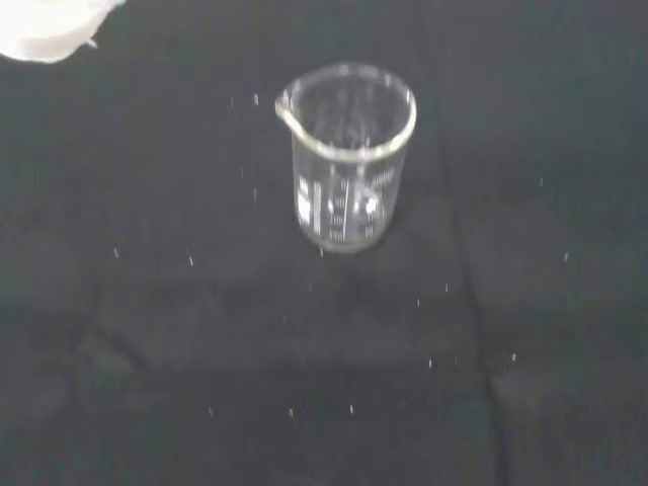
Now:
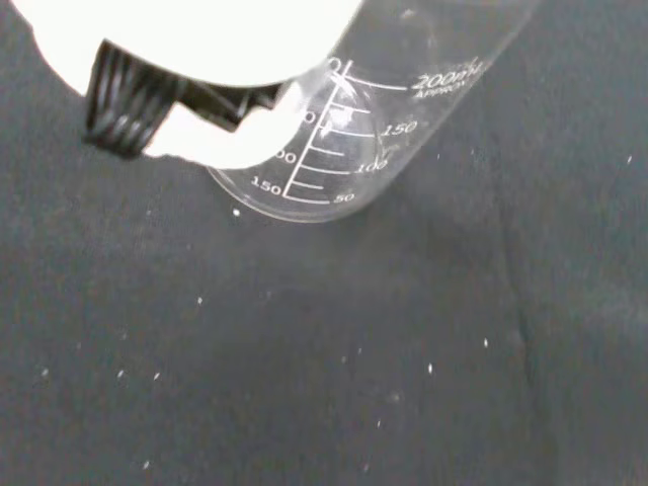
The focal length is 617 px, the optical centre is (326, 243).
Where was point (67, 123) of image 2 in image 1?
[247, 228]
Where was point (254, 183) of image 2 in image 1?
[324, 236]
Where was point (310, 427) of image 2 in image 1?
[363, 333]
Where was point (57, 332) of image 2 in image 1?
[257, 308]
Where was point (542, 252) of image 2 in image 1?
[482, 240]
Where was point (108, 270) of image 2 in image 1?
[272, 283]
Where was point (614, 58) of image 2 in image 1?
[532, 120]
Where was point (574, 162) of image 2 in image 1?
[503, 189]
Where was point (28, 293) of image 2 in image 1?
[245, 295]
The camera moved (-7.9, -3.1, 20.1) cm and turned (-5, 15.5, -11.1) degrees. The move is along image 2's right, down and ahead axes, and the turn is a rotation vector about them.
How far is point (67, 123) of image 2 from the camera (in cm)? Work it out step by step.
Match in image 1: (247, 228)
Lens distortion: small
Without the rotation = (247, 228) rotated by (5, -15.5, 11.1) degrees = (77, 137)
Shift in y = 137 - 123 = 14 px
Pixels from centre = 137 - 243 = -106 px
Depth = (focal length × move down - pixels from centre × move ahead) / shift = (617 × (-3.1) - (-106) × 20.1) / 14 = (-1912.7 - (-2130.6)) / 14 = 217.9 / 14 = 15.6 cm
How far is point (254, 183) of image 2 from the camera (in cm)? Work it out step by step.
Match in image 1: (324, 236)
Lens distortion: small
Without the rotation = (324, 236) rotated by (5, -15.5, 11.1) degrees = (160, 164)
Shift in x = 160 - 254 = -94 px
Pixels from centre = 160 - 326 = -166 px
Depth = (focal length × move right - pixels from centre × move ahead) / shift = (617 × (-7.9) - (-166) × 20.1) / (-94) = (-4874.3 - (-3336.6)) / (-94) = -1537.7 / (-94) = 16.4 cm
